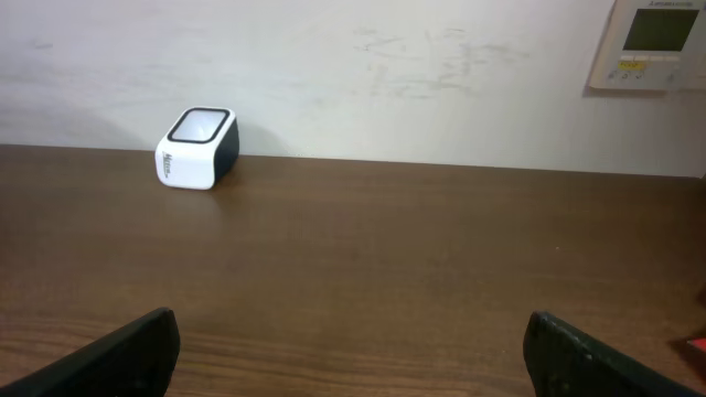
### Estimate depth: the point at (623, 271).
It's roughly 38.3 cm from the lens.

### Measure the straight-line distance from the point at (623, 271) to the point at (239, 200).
Best guess: 47.1 cm.

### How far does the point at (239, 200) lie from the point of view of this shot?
50.1 cm, roughly.

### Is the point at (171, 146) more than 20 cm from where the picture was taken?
Yes.

